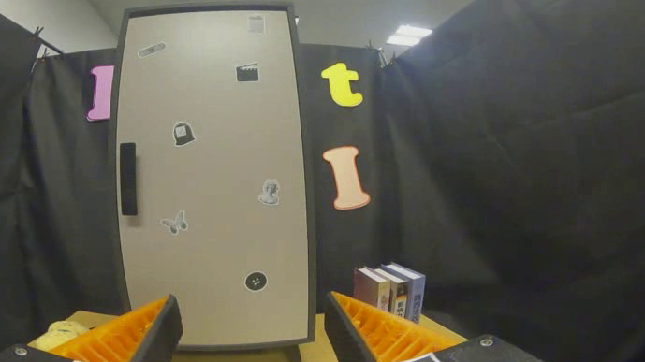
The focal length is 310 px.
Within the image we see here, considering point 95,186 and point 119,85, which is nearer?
point 119,85

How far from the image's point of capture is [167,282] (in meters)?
0.467

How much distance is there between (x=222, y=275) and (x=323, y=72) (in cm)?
133.6

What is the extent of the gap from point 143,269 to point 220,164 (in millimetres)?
264

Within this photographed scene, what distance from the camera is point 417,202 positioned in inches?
48.87

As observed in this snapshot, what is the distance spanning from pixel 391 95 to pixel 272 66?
3.119 feet

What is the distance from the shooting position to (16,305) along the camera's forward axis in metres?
0.668

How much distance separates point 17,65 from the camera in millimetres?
795

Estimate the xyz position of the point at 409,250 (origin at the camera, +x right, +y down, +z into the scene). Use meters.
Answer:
(0.377, 0.331, 1.237)

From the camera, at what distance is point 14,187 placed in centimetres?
80.7

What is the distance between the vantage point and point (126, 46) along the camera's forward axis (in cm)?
47.2

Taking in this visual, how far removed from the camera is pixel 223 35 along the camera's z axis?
538 mm

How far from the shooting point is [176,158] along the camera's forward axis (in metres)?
0.497

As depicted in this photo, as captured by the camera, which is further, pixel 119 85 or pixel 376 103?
pixel 376 103

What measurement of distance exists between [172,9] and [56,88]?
3.671 ft

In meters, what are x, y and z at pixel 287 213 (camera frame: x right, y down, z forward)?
(-0.061, 0.068, 0.551)

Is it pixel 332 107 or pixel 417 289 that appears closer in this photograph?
pixel 417 289
